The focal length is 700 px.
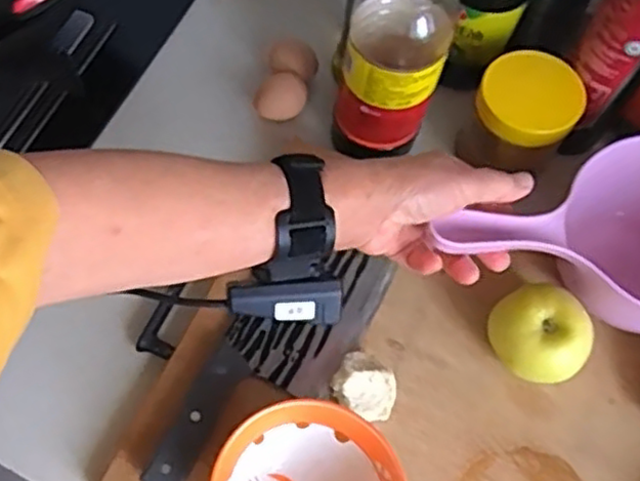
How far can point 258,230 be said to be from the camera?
1.245 ft

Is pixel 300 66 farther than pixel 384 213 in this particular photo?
Yes

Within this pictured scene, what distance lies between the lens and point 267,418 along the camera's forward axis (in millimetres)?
465

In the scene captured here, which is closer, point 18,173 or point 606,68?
point 18,173

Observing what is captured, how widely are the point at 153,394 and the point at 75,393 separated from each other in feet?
0.214

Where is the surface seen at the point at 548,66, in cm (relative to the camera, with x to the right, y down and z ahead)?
(17.7, -13.7, 58.2)

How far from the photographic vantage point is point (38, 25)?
0.499 meters

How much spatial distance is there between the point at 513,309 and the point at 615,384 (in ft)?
0.336

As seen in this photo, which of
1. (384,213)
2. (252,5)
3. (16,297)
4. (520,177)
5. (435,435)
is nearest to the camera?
(16,297)

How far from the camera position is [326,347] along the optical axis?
54.3cm

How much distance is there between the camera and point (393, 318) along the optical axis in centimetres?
56.2

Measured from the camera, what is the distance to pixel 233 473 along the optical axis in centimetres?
47.2

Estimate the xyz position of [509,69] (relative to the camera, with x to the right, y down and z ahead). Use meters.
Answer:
(0.150, -0.137, 0.589)

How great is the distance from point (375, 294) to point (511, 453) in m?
0.151

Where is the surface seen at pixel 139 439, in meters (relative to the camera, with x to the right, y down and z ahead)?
(-0.133, 0.147, 0.503)

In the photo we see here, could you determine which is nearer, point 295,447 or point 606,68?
point 295,447

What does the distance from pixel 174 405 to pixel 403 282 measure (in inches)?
8.04

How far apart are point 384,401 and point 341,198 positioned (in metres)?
0.186

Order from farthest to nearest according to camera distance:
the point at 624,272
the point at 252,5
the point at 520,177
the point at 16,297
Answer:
the point at 252,5 → the point at 624,272 → the point at 520,177 → the point at 16,297

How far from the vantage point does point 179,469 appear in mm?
485

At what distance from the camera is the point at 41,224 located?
11.53 inches

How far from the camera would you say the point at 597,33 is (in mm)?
560

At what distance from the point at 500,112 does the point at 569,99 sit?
5.1 centimetres
